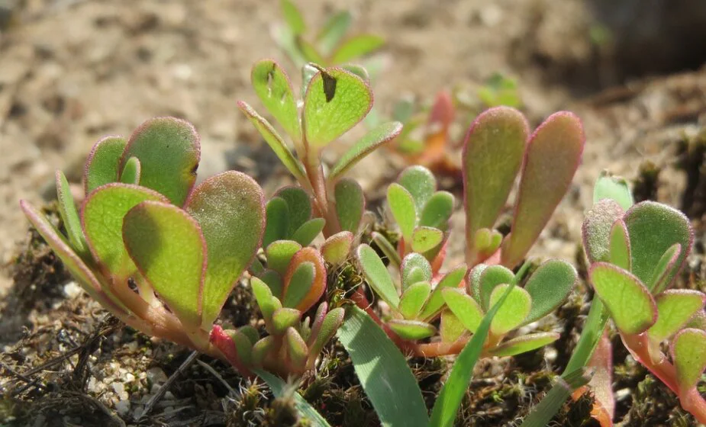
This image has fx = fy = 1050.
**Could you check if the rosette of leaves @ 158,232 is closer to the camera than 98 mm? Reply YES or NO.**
NO

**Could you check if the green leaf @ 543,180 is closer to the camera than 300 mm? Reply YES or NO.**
YES

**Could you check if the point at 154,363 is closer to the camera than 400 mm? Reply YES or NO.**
YES

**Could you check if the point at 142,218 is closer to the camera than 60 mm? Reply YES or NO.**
NO

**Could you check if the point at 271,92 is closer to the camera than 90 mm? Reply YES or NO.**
NO

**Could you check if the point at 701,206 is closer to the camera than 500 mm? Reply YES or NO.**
YES

